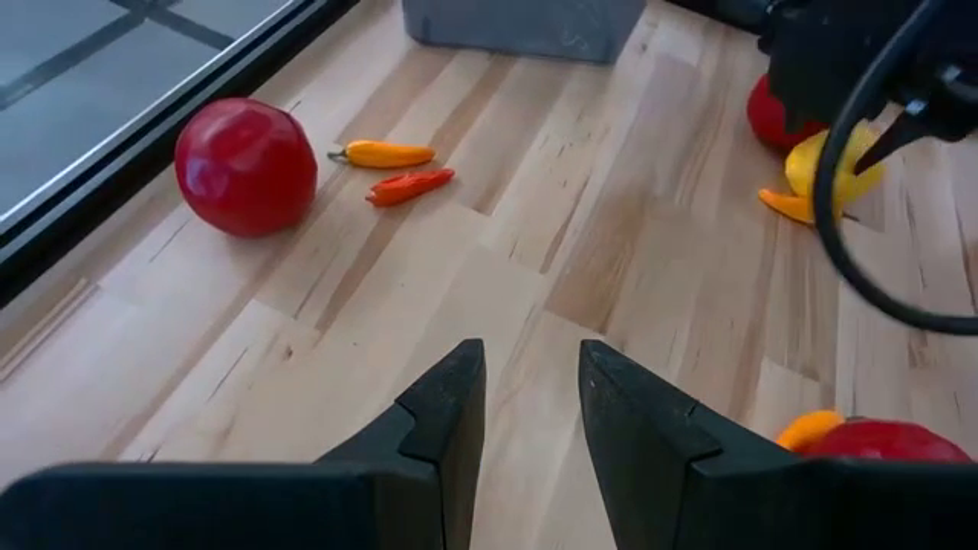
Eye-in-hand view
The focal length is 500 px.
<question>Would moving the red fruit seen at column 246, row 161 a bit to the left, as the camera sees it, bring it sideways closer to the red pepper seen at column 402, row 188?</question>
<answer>No</answer>
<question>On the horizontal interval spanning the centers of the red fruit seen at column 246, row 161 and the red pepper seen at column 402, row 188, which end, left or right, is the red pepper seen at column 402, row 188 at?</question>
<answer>Right</answer>
